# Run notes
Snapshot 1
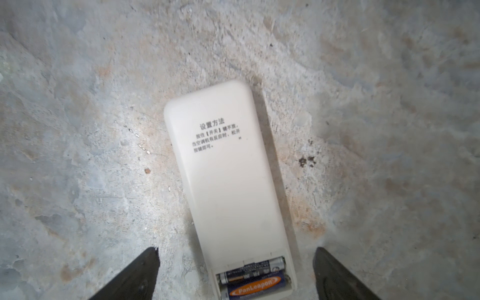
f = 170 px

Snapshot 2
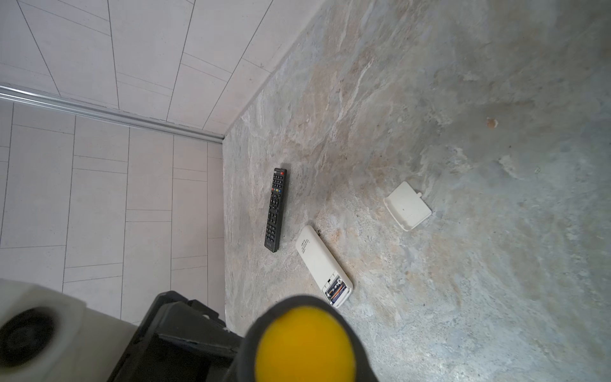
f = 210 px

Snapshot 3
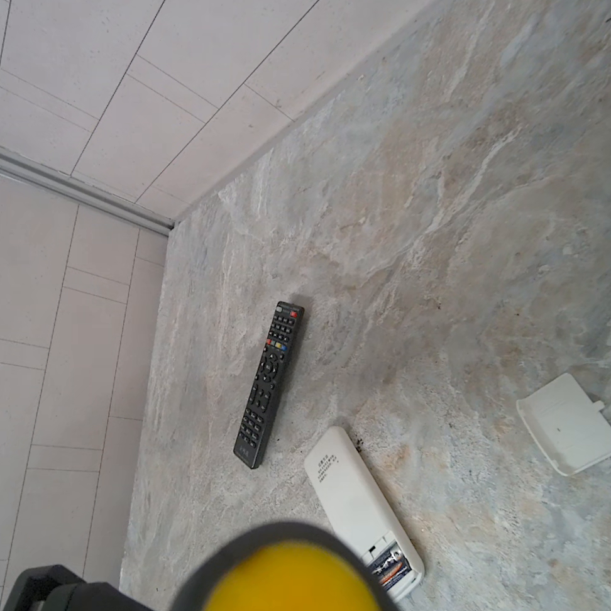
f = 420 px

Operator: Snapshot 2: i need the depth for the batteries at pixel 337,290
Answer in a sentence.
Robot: Judging by eye, the batteries at pixel 337,290 are 0.331 m from the camera.
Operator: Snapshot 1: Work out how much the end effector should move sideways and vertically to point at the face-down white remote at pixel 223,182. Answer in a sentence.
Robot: To aim the arm at the face-down white remote at pixel 223,182, jog it 0.004 m to the left and 0.032 m up.
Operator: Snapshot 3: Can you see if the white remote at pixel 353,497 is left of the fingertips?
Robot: Nope
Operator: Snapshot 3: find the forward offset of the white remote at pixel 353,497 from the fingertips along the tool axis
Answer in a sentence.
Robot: For the fingertips to be even with the white remote at pixel 353,497, the arm must advance 0.197 m.
